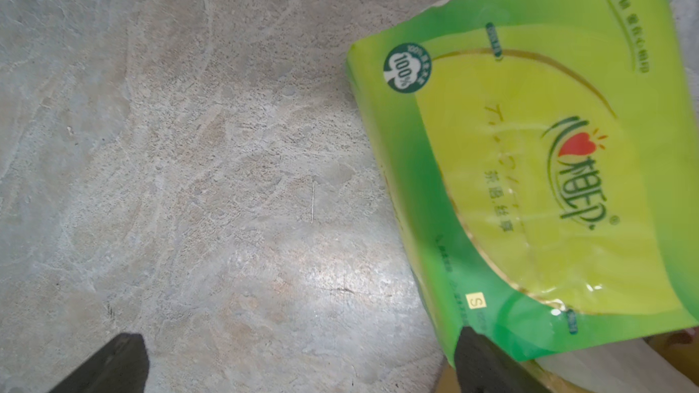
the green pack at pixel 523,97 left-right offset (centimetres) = right 7.1
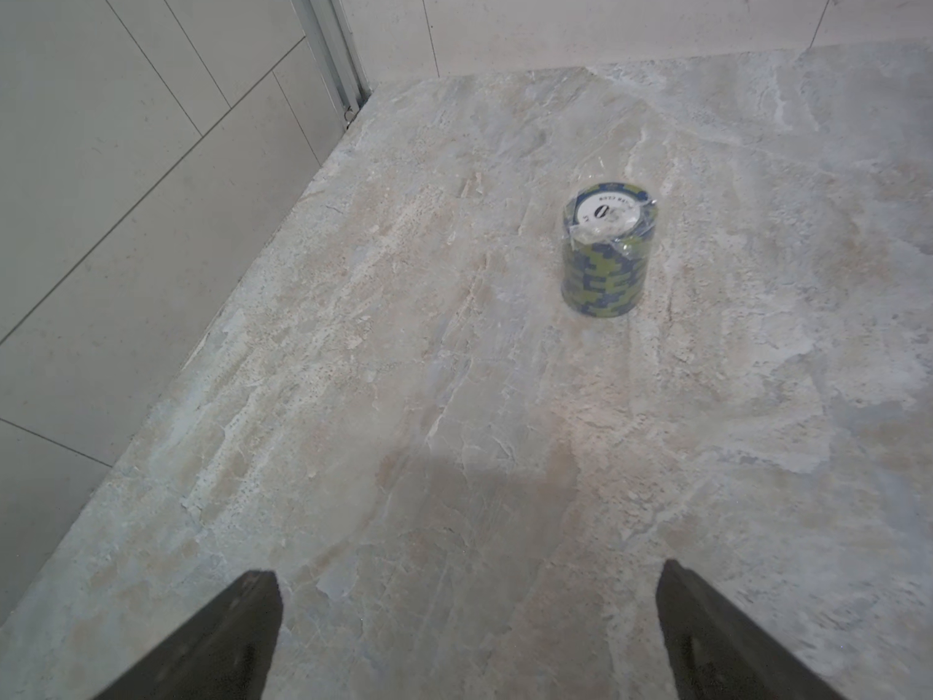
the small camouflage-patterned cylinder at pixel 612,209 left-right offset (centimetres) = right 5.7
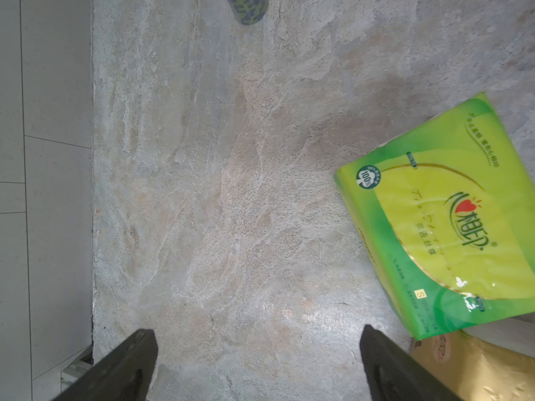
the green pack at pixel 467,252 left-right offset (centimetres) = right 13.1
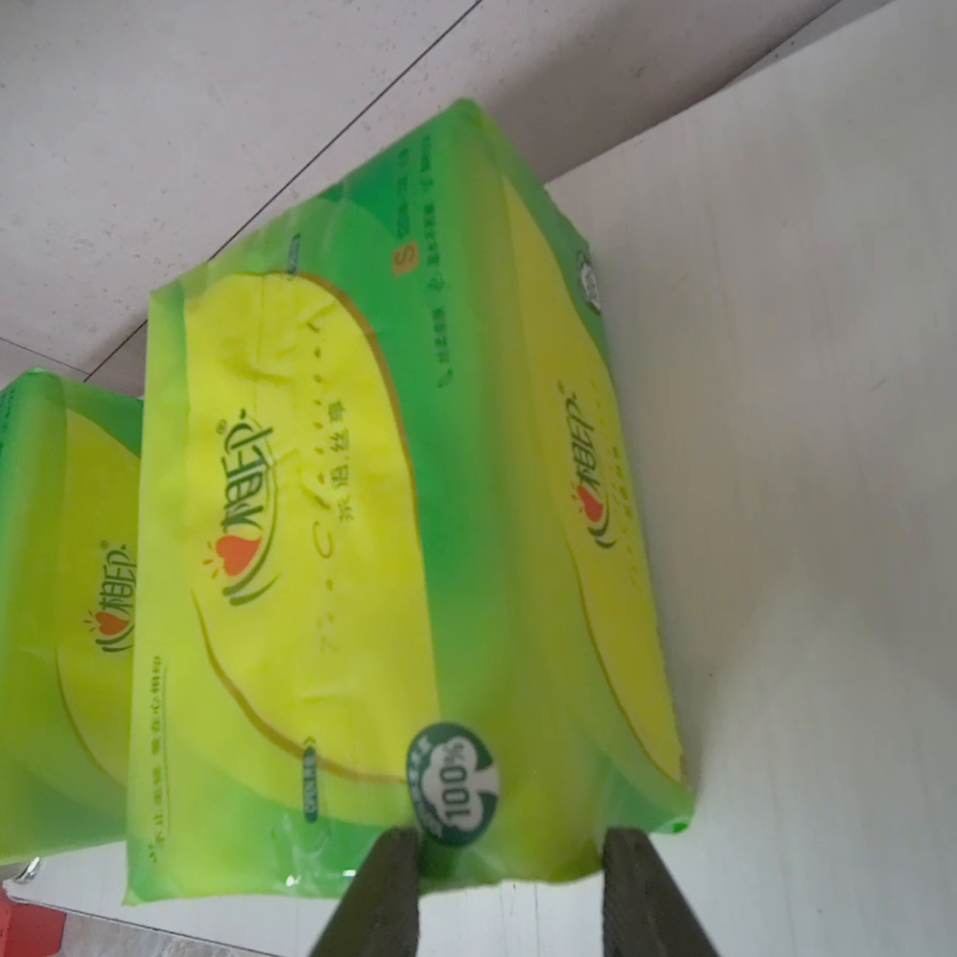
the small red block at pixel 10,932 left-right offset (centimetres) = left 26.9
